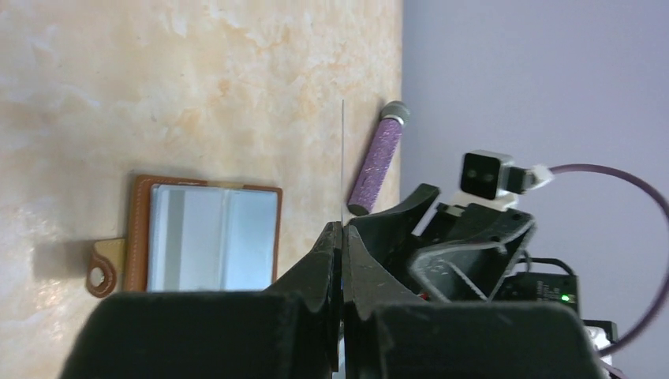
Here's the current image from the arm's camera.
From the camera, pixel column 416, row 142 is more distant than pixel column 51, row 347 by 60.7 cm.
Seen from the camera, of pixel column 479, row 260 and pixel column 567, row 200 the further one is pixel column 567, row 200.
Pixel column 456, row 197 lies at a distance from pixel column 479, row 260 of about 9.8 cm.
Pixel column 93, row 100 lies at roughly 19.3 cm from the camera.
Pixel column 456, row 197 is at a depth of 34.0 cm.
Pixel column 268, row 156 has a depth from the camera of 33.9 cm.
